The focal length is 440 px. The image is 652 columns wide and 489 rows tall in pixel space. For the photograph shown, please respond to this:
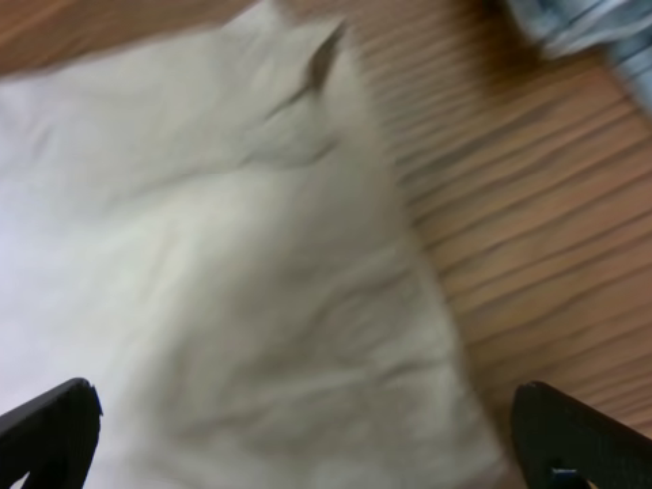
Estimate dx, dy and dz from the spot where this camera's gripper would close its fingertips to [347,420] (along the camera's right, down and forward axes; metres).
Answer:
(0.013, 0.033, 0.075)

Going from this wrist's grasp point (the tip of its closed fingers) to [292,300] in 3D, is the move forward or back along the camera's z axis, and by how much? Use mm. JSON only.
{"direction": "forward", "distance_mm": 72}

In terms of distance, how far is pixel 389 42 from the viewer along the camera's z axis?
0.524 feet

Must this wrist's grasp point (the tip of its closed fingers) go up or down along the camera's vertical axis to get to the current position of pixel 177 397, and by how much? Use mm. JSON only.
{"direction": "down", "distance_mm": 26}

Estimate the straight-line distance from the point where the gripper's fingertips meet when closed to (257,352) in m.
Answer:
0.077

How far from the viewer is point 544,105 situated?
16.0cm

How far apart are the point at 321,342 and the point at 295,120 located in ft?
0.276

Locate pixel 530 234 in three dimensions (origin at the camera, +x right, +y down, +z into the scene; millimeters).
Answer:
(74, -4, 163)

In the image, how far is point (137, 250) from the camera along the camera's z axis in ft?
0.550

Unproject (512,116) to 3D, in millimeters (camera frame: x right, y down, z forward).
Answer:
(67, -46, 160)

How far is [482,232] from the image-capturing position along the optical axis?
163 mm

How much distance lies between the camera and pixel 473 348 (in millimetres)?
166

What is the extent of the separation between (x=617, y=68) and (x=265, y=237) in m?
0.137

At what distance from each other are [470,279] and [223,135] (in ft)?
0.349

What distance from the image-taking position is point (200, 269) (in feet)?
0.549

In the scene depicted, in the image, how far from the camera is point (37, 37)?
6.43 inches

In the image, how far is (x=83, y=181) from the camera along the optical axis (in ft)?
0.546

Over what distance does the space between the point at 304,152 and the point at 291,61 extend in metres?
0.034

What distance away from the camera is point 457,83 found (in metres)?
0.160

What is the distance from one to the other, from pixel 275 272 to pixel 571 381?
0.383ft

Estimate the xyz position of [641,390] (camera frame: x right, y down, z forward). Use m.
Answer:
(0.115, 0.053, 0.166)

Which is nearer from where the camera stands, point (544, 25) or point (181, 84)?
point (544, 25)

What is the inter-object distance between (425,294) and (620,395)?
0.263 ft

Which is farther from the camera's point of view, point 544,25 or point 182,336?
point 182,336
